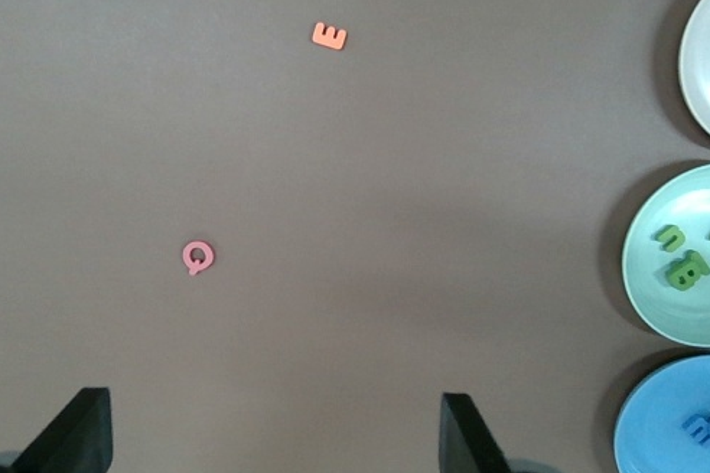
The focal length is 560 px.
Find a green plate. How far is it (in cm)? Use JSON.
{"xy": [706, 299], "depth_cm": 60.5}
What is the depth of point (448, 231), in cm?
60.4
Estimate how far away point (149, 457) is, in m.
0.653
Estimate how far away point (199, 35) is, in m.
0.576
